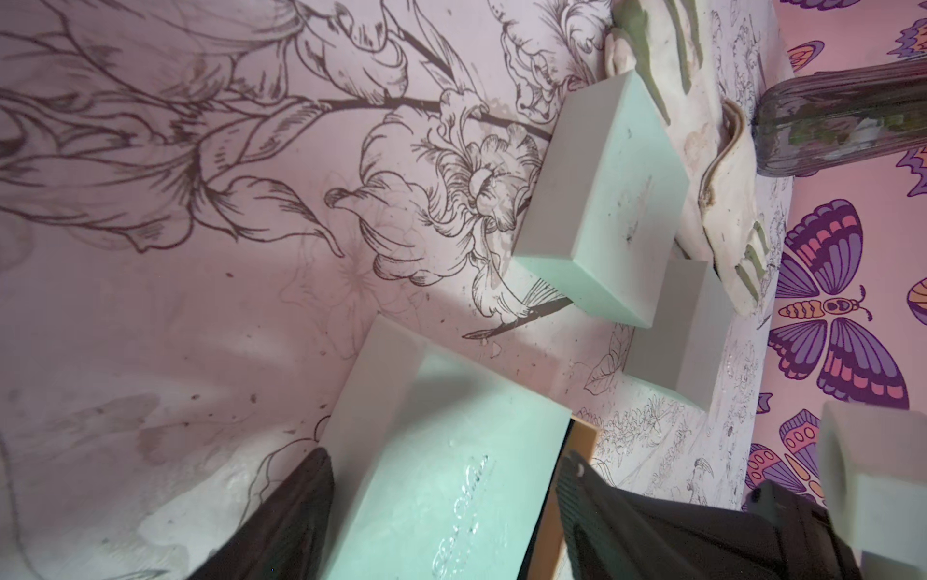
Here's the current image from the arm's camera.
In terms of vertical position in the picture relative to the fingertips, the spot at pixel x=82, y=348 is further up.
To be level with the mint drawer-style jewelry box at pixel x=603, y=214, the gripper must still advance 84 millimeters.
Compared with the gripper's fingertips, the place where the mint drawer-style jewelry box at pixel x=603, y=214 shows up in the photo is higher.
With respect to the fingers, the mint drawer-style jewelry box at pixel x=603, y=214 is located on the right.
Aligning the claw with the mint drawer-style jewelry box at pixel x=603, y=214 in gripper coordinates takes 72 millimeters to the right and 48 millimeters up.
